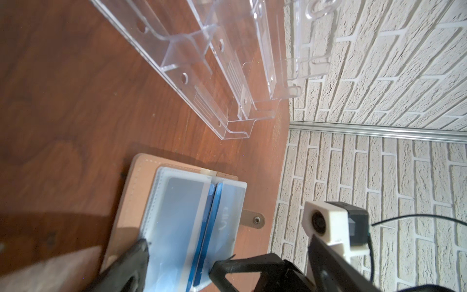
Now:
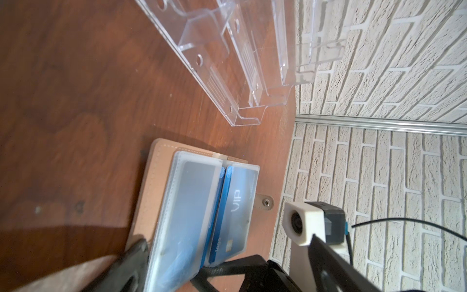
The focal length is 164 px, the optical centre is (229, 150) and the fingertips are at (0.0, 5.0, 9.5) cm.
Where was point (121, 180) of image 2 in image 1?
[98, 205]
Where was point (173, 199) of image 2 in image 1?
[154, 217]
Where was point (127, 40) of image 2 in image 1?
[105, 64]
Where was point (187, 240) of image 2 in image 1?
[170, 261]
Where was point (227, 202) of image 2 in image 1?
[216, 220]
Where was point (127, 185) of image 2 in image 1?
[104, 210]
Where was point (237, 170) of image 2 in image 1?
[226, 187]
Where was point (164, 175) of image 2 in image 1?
[145, 191]
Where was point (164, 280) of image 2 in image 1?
out of view
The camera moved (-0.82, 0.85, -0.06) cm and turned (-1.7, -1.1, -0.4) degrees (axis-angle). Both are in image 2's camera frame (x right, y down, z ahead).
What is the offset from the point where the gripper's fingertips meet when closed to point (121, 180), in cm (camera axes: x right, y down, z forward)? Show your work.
Same point in image 1: (98, 205)
Lens distortion: small, but non-square pixels can throw off triangulation
Depth: about 8.3 cm
Right of the camera = (x - centre x) * depth / focal length = (121 - 229) * 8.3 / 164 = -5.5 cm
Down from the camera = (y - centre y) * depth / focal length = (180 - 150) * 8.3 / 164 = 1.5 cm
Offset = (right, down, depth) - fingertips = (-5.5, 1.5, 8.3) - (0.0, 5.0, 9.5) = (-5.5, -3.5, -1.2) cm
Between the fingers? no
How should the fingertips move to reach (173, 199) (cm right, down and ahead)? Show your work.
Same point in image 1: (154, 217)
Lens distortion: small, but non-square pixels can throw off triangulation
Depth: about 10.5 cm
Right of the camera = (x - centre x) * depth / focal length = (173 - 229) * 10.5 / 164 = -3.6 cm
Down from the camera = (y - centre y) * depth / focal length = (199 - 150) * 10.5 / 164 = 3.1 cm
Offset = (right, down, depth) - fingertips = (-3.6, 3.1, 10.5) - (0.0, 5.0, 9.5) = (-3.6, -1.9, 1.0) cm
Between the fingers? no
